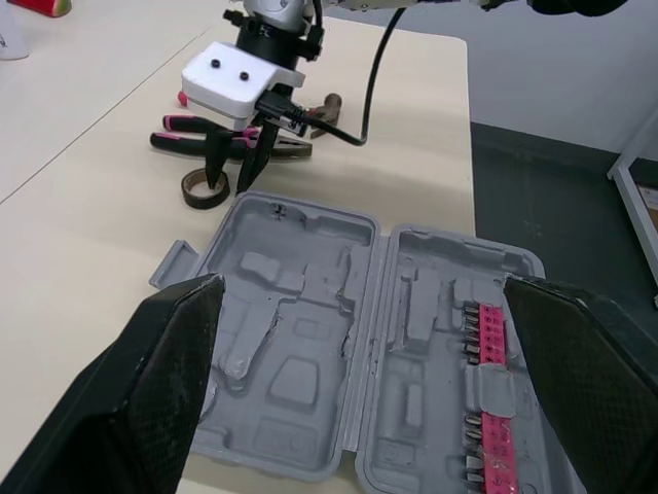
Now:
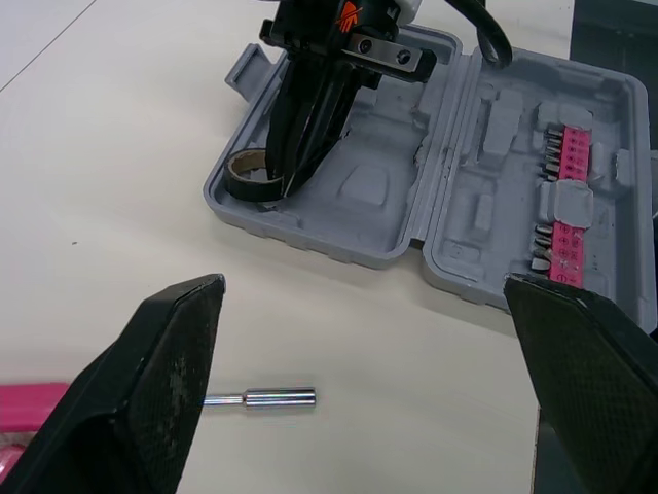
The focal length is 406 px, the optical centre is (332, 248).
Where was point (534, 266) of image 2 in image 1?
[468, 464]
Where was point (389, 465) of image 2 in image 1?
out of view
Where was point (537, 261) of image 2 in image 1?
[471, 459]
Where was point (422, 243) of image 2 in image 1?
[354, 455]
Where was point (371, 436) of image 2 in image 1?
out of view
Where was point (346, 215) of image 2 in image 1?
[277, 421]
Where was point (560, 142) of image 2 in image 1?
[477, 320]
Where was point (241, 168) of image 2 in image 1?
hidden
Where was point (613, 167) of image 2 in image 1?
hidden
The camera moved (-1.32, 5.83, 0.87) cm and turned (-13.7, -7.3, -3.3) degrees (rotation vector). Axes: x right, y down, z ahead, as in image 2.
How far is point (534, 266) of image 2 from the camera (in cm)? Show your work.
Same point in image 1: (468, 464)
Lens distortion: small
With the camera's turn undone = (468, 464) rotated by (13.7, 7.3, 3.3) degrees = (503, 367)
Parallax in y = 367 - 266 = 101 px
Pixels from centre = 367 - 248 = 119 px
Depth = (focal length * move down - pixels from centre * move ahead) / parallax = (406 * 5.83 - 119 * 0.87) / 101 = (2366.98 - 103.53) / 101 = 2263.45 / 101 = 22.4 cm
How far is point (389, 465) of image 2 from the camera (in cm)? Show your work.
Same point in image 1: out of view, so can't triangulate
Estimated depth: about 18.4 cm
